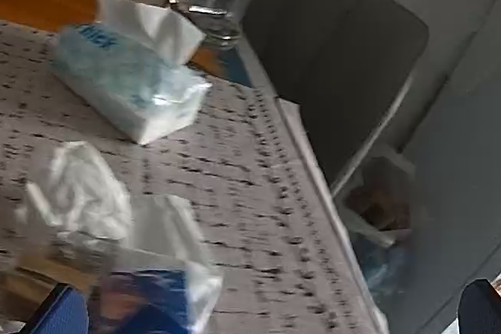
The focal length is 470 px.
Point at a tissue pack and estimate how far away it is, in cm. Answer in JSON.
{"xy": [146, 95], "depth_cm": 41.1}
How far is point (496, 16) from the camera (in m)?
1.176
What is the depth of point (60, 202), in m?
0.269
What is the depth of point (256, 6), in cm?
102.0
